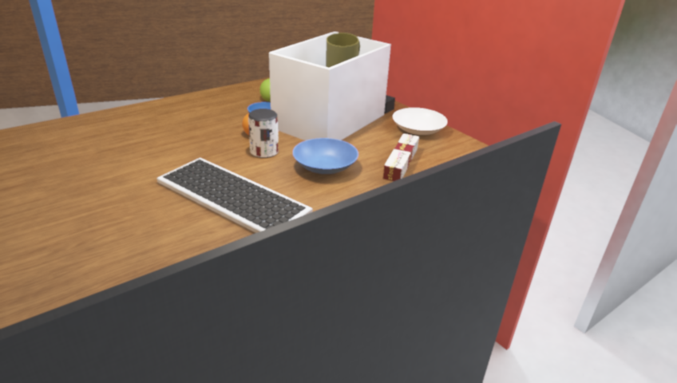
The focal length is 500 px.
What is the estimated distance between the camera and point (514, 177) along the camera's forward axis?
1197 mm

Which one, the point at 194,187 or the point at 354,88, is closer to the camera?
the point at 194,187

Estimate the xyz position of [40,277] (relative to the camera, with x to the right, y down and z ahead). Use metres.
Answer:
(-0.529, 0.152, 0.882)

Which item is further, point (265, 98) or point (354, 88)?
point (265, 98)

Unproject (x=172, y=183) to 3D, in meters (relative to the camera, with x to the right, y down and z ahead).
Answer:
(-0.379, -0.017, 1.137)

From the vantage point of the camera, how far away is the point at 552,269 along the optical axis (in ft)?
7.70

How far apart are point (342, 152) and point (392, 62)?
81.6cm

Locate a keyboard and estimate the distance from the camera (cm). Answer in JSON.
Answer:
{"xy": [232, 195], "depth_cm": 110.0}

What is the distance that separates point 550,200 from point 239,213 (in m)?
1.02

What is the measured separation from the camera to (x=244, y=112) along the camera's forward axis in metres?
1.53

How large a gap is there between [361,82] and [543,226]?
772mm

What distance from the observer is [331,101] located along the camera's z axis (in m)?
1.29

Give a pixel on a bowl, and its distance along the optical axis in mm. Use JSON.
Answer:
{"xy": [325, 155], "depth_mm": 1302}

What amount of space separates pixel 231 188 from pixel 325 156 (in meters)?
0.28

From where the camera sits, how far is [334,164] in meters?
1.26

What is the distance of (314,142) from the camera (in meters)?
1.31

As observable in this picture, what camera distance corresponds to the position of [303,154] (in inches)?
50.32

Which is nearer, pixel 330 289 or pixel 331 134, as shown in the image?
pixel 330 289

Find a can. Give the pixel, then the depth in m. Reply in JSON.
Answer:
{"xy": [263, 132], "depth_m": 1.245}

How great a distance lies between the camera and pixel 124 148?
4.274 feet
